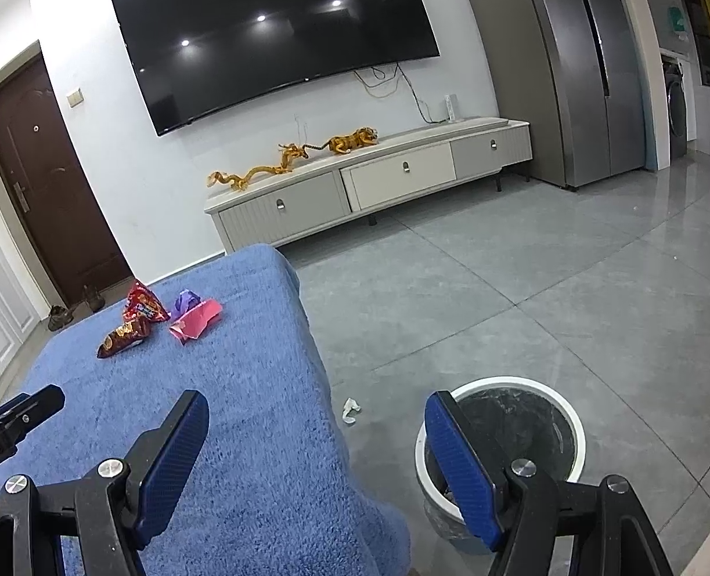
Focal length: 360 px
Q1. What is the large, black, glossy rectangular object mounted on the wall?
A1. A television

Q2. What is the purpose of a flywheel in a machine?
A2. A flywheel stores rotational energy and helps to keep the machine's speed steady.

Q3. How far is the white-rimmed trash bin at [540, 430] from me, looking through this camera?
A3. That's 495 millimeters.

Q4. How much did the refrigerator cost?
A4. The photo cannot show this.

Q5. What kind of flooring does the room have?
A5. Grey tiles

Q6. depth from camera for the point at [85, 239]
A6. It's roughly 2041 millimeters from the lens.

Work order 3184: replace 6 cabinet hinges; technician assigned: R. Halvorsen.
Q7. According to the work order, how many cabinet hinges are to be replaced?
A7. 6 hinges

